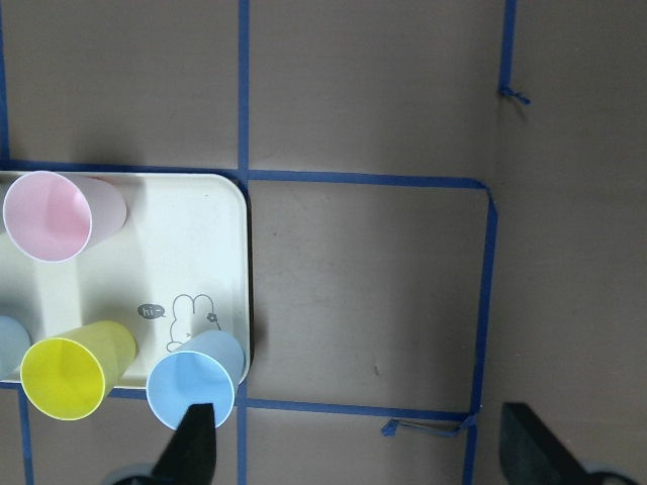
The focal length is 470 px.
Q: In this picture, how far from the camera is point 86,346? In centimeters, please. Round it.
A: Around 40 cm.
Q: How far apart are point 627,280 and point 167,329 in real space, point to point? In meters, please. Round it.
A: About 0.46 m apart.
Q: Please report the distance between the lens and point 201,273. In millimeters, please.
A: About 471 mm from the camera.
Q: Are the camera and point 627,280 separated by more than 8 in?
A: Yes.
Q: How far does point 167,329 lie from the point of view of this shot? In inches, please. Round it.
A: Roughly 19 in from the viewpoint.
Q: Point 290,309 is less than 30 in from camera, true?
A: Yes.
